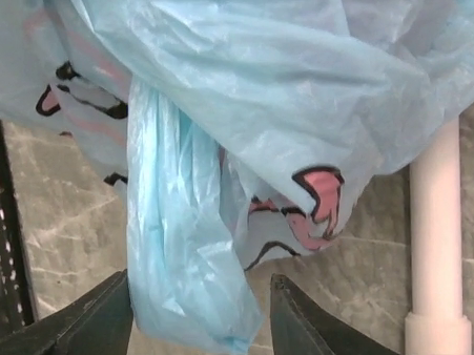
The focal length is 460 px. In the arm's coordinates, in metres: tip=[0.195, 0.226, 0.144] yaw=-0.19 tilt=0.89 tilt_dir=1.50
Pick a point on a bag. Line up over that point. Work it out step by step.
Bag: pixel (292, 79)
Going straight down, the gripper lands at: (198, 284)
Offset right in the picture ≈ 0.030 m
Offset up in the picture ≈ 0.055 m
Picture right, in the arm's axes = (cos(yaw), sin(yaw)) = (cos(-0.19), sin(-0.19)) = (0.982, -0.189)
Picture up, in the arm's axes = (-sin(yaw), cos(yaw)) = (0.189, 0.982)
Move = offset right · picture right + offset up · picture up = 0.030 · (0.982, -0.189) + 0.055 · (0.189, 0.982) = (0.040, 0.048) m
New position = tip + move = (0.195, 0.226) + (0.040, 0.048) = (0.235, 0.274) m
Distance to move = √(0.040² + 0.048²) = 0.062 m
Lined up before moving (within 0.02 m)? 0.062 ≥ 0.02, so no
